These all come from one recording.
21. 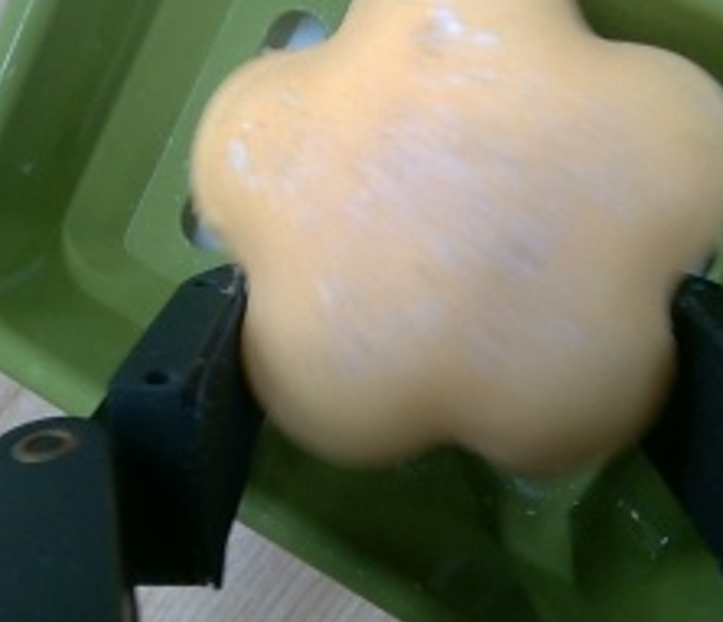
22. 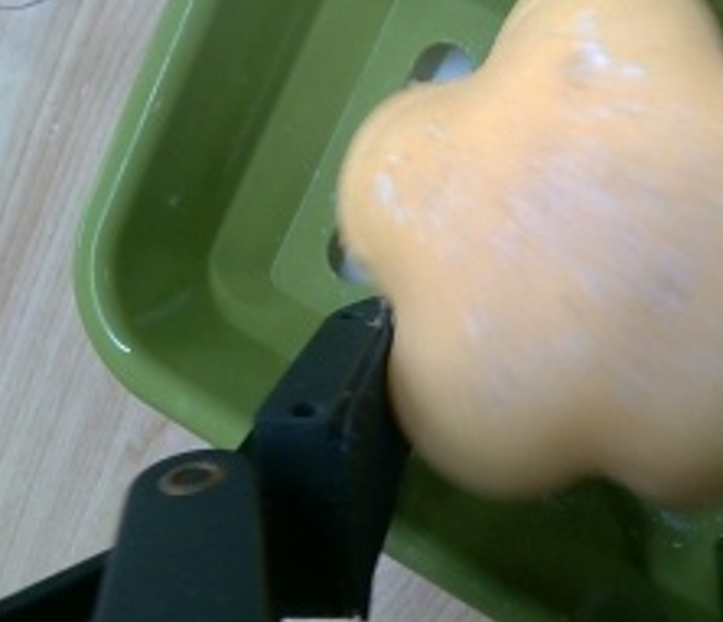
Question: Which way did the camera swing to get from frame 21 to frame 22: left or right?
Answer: left

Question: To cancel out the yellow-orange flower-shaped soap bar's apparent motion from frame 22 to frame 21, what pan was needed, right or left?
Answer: left

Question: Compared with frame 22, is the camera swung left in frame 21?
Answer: no

